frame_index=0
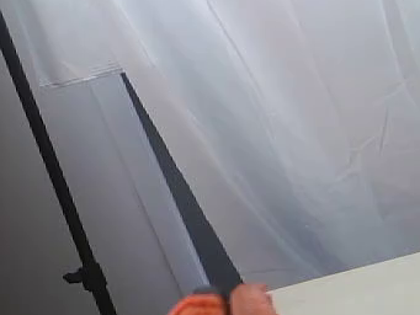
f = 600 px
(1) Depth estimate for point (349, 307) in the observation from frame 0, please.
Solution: 63.4 cm
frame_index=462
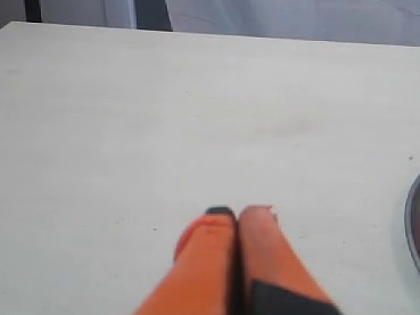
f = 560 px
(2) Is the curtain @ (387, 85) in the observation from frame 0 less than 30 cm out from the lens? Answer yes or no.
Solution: no
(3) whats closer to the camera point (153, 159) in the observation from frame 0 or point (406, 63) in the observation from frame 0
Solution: point (406, 63) in the observation from frame 0
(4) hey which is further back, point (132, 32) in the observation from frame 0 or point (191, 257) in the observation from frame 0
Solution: point (191, 257) in the observation from frame 0
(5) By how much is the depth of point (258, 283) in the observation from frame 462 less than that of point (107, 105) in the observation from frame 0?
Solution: 96.0 cm
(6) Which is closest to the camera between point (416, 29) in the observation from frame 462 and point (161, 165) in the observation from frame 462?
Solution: point (161, 165) in the observation from frame 462
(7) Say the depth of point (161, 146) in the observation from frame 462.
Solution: 49.7 cm
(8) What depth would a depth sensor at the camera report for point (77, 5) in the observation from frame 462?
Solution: 107.9 cm
